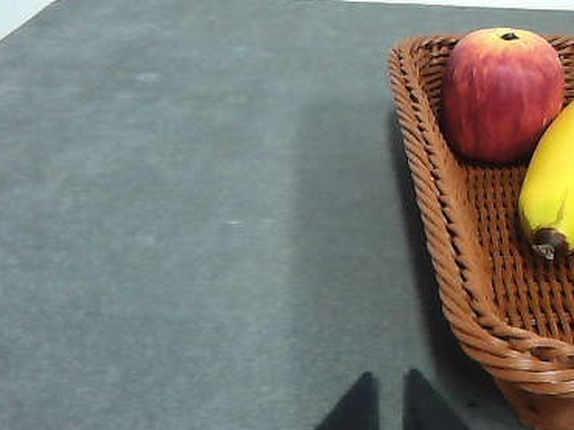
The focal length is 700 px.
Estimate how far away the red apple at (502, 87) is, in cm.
38.9
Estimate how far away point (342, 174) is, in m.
0.416
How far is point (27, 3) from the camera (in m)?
0.695
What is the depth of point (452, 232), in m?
0.267
